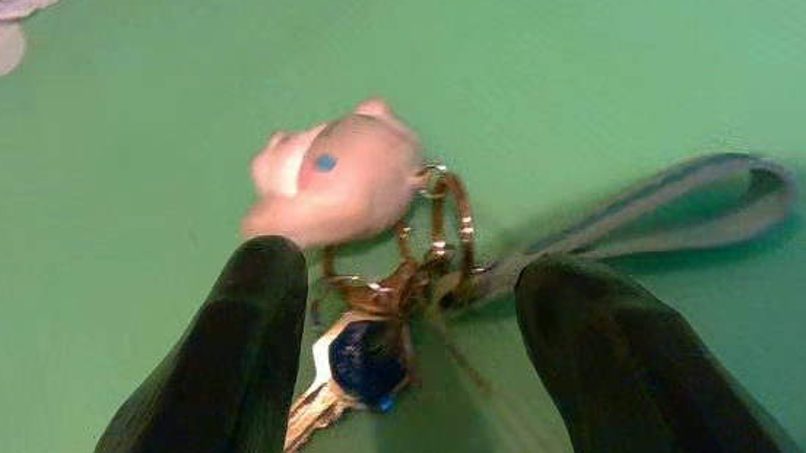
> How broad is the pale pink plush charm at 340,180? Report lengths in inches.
Roughly 1.0 in
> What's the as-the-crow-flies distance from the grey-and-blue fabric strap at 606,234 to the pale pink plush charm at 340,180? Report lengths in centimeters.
Roughly 5.2 cm
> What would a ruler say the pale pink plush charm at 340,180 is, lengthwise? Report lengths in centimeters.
Roughly 3.8 cm
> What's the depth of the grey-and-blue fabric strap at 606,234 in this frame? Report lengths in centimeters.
Roughly 11.5 cm
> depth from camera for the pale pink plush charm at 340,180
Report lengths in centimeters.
Roughly 11.5 cm
